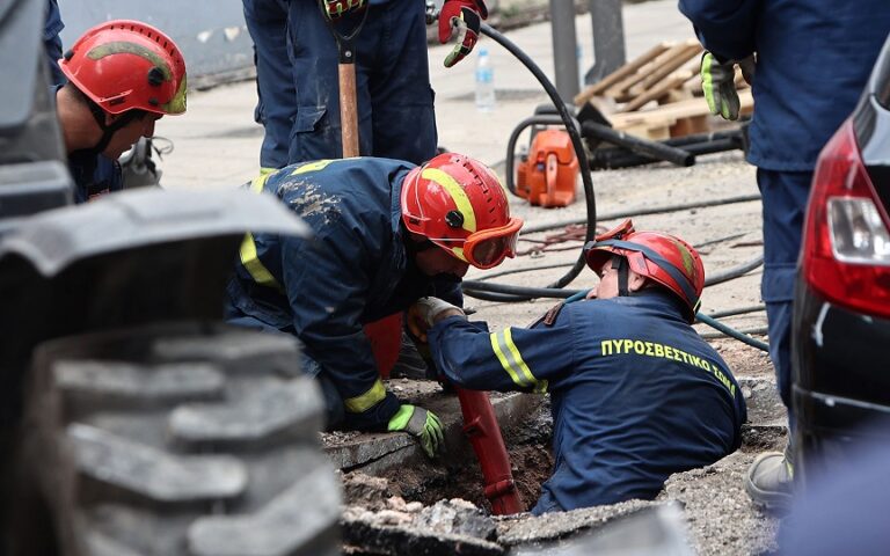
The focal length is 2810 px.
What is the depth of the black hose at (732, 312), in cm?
1271.1
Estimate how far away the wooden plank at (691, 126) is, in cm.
2185.9
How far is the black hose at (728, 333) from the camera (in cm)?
1132.0
